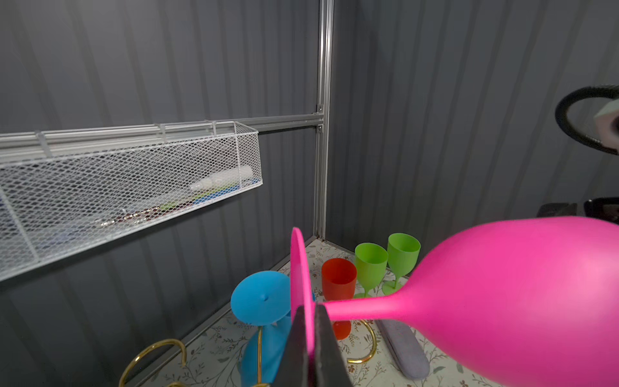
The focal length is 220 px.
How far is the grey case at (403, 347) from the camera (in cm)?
47.7
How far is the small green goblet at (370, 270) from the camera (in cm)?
53.4
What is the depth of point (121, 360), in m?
0.445
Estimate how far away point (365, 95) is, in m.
0.686
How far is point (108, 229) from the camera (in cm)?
28.5
